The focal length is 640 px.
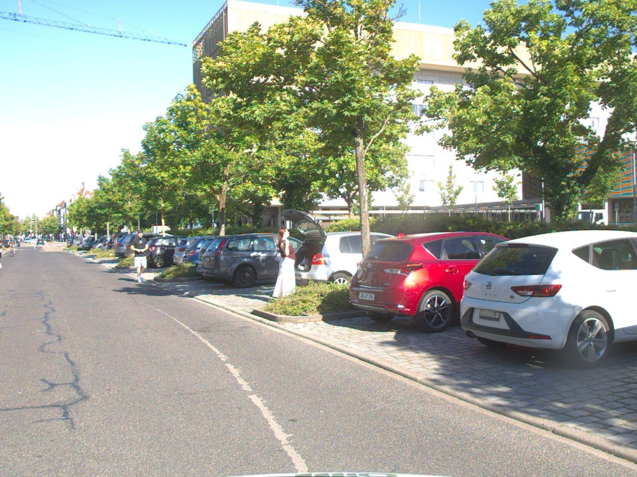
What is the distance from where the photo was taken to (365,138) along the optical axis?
13.3m

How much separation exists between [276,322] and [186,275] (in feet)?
38.4

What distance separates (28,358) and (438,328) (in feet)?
19.2

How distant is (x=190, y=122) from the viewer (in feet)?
76.1

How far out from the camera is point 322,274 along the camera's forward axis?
573 inches

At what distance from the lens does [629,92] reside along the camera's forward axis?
19732 millimetres

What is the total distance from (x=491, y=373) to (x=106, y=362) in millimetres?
4792

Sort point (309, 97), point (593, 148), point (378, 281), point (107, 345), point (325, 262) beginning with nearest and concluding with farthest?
point (107, 345), point (378, 281), point (309, 97), point (325, 262), point (593, 148)

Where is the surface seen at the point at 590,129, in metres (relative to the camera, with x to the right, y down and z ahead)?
(9.70, -3.71, 23.03)

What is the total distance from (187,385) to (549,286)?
4091 mm

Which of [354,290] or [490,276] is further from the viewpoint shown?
[354,290]

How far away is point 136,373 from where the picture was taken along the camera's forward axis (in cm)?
753

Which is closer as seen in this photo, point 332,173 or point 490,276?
point 490,276

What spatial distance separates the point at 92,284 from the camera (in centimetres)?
2273

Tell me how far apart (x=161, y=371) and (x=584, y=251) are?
5.08 m

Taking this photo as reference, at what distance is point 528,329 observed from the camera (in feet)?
23.6

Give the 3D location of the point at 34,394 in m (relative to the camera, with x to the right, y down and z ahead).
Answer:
(-2.89, 1.52, 6.53)

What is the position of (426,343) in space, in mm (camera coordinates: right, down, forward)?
(1538, 1423, 9157)

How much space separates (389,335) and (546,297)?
312cm

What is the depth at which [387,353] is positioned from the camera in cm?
849

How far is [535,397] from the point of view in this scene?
249 inches

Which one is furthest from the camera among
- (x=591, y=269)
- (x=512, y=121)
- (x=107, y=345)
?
(x=512, y=121)

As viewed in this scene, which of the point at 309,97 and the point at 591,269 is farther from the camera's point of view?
the point at 309,97
